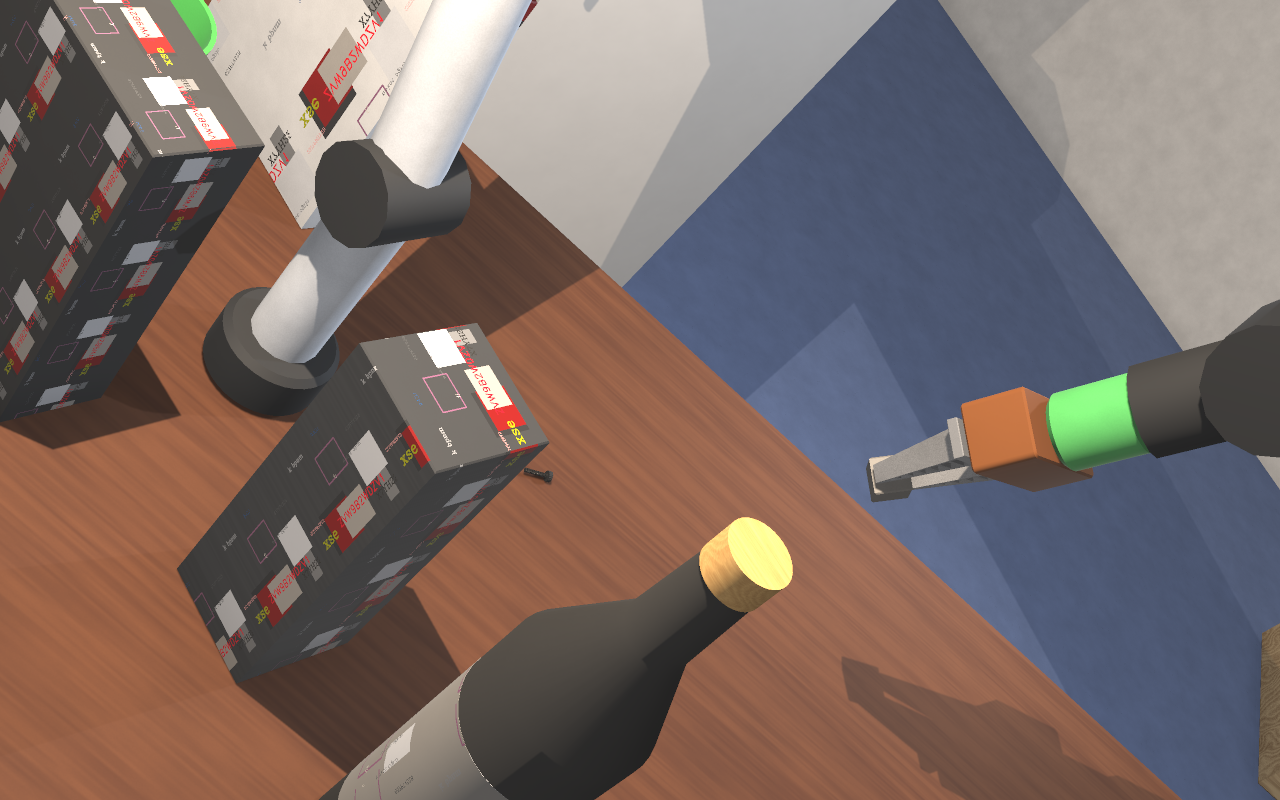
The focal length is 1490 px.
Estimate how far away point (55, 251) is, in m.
0.669
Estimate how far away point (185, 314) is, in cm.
84.5
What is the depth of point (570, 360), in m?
1.027
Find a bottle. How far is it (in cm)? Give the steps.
Location: (574, 687)
Edges: (514, 628), (637, 769)
Size in pixels = √((637 − 514)² + (769 − 628)²) = 187 px
Actual size ≈ 7.4 cm
Distance = focal length × actual size ÷ size in pixels = 1490 × 7.4 ÷ 187 = 59.0 cm
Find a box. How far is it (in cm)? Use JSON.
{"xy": [359, 496], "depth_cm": 64.4}
